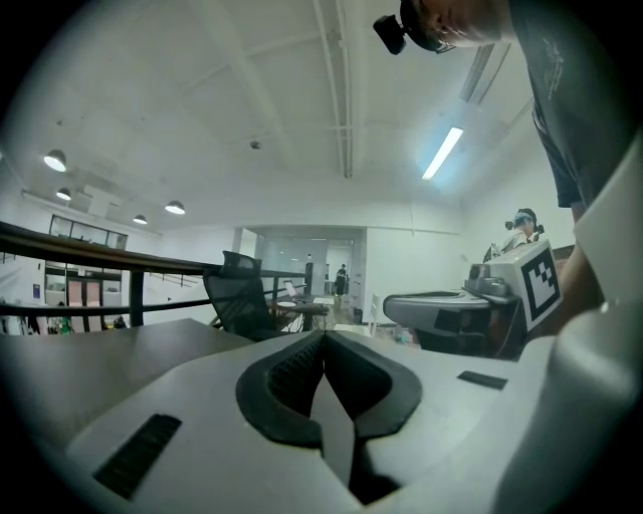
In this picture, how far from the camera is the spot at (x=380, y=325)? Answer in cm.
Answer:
280 cm.
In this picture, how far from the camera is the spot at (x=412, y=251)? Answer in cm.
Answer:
296 cm.
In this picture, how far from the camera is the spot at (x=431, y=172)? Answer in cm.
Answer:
209 cm.
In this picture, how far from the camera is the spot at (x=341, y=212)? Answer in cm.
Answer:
323 cm.
